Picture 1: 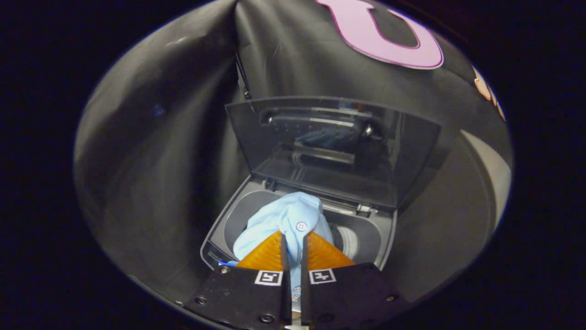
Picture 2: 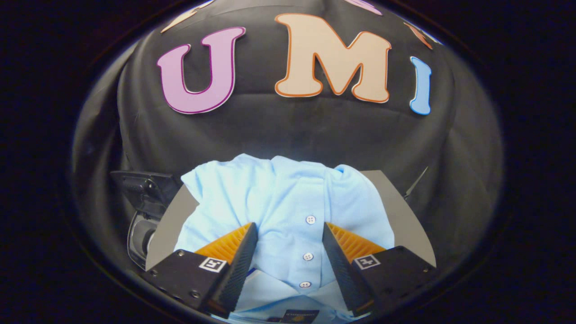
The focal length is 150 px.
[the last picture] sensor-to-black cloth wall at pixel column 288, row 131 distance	38.3 cm
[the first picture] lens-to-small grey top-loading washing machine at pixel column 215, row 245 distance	23.3 cm
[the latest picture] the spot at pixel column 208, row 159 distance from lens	43.3 cm
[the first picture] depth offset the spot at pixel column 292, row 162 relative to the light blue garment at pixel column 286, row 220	13.4 cm
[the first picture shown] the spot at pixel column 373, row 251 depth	21.7 cm
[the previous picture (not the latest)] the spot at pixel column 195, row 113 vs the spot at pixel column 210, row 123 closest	the spot at pixel column 195, row 113
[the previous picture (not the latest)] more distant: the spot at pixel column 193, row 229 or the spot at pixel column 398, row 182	the spot at pixel column 193, row 229
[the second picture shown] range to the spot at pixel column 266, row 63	24.8 cm
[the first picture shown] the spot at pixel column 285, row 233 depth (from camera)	12.4 cm
